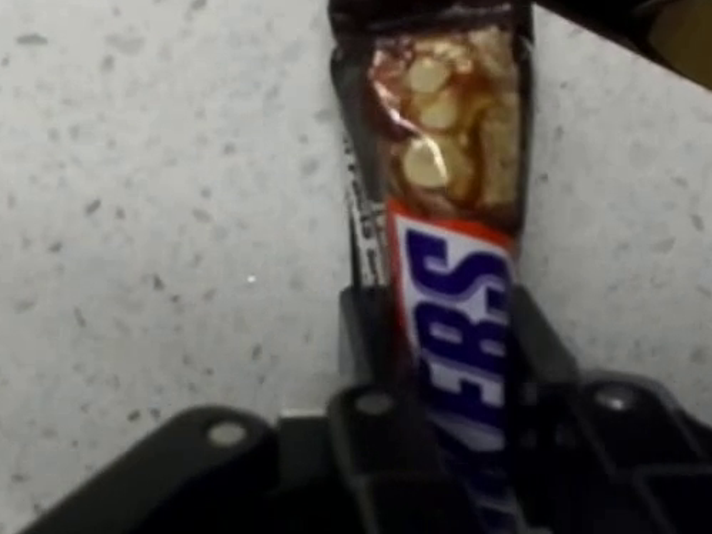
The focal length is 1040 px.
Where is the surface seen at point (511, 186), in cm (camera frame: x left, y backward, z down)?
(-2.3, -15.8, -1.2)

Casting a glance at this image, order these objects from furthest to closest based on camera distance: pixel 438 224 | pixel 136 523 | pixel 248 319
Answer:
pixel 248 319 → pixel 438 224 → pixel 136 523

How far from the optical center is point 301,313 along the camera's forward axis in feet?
0.58

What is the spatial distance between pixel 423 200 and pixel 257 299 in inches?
1.45

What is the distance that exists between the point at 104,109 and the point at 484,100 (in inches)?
2.41

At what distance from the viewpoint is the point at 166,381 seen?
0.581ft

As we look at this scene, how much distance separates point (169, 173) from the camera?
17.1cm

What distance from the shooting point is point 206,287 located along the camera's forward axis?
0.17m

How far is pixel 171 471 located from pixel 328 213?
0.07 metres

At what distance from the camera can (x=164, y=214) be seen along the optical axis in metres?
0.17

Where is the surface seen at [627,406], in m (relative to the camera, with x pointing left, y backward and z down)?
(-0.032, -0.130, 0.017)

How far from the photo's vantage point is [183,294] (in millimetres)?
175

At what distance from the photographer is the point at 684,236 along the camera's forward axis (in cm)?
18.5

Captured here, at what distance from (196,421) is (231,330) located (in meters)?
0.06

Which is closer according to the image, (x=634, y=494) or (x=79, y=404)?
(x=634, y=494)

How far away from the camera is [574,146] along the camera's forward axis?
18.0 centimetres

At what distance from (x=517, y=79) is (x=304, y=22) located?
3.6 centimetres

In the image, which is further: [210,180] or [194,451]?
[210,180]

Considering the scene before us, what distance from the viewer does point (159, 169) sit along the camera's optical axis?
0.17 m

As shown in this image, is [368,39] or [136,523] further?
[368,39]

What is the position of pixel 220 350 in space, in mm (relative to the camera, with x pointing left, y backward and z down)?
(23, -178, 14)

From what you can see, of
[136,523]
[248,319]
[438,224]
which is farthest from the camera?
[248,319]

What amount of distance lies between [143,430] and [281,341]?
0.094 feet
